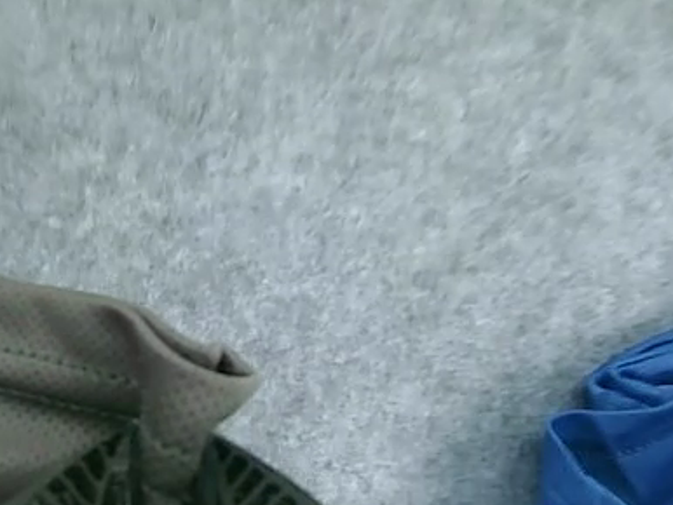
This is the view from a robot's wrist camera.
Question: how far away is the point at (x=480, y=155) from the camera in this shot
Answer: 28.4 cm from the camera.

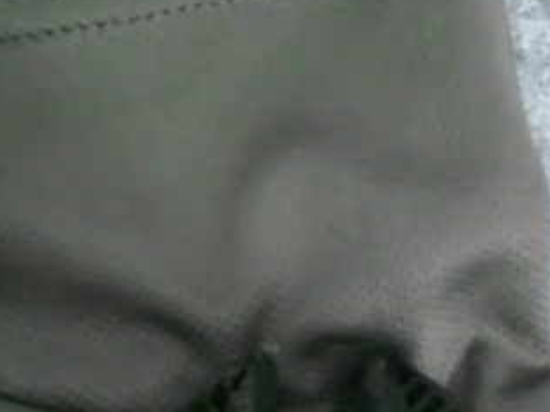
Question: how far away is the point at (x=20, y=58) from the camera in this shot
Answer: 12.6 cm from the camera.

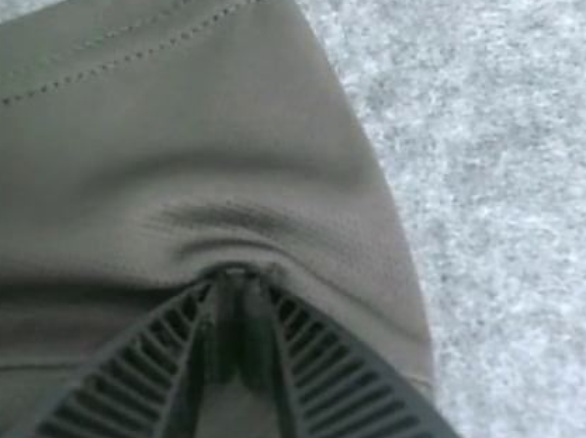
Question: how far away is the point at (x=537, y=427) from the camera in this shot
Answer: 12.5 cm from the camera.

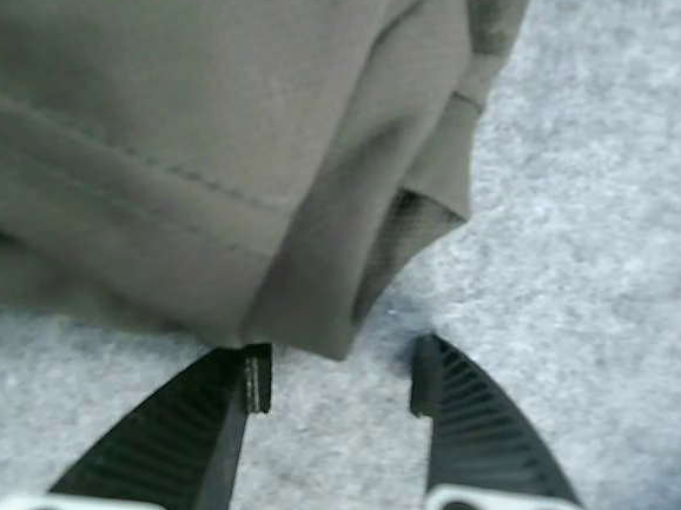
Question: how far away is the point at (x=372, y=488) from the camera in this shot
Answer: 13.3 cm from the camera.

